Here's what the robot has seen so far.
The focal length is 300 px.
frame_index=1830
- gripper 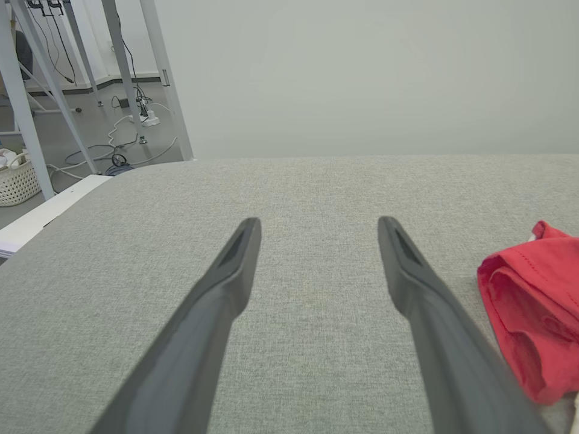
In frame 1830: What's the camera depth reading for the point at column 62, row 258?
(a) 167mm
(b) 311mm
b
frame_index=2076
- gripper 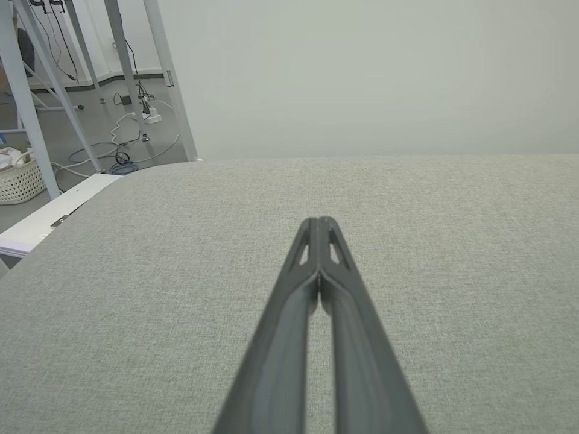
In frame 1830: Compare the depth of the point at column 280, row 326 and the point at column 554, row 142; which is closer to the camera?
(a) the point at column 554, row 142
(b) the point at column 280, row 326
b
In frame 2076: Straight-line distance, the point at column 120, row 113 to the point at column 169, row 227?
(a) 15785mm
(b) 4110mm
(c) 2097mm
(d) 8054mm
c
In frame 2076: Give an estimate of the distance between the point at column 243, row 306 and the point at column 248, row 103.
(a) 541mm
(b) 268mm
a
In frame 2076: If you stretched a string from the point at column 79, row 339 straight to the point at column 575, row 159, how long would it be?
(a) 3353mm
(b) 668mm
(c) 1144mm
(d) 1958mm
b
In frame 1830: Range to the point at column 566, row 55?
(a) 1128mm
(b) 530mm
b
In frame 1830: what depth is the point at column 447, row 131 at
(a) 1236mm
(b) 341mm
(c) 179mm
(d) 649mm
d
